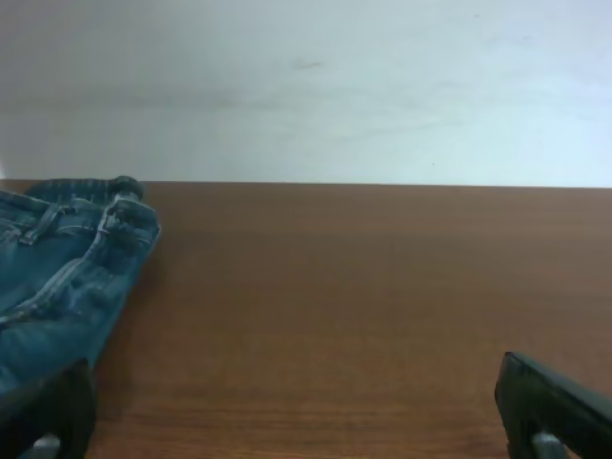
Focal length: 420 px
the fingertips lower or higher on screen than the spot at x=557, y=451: higher
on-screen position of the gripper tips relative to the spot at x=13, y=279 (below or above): below
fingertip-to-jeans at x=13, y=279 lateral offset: 24.8cm left
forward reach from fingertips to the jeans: 22.9cm
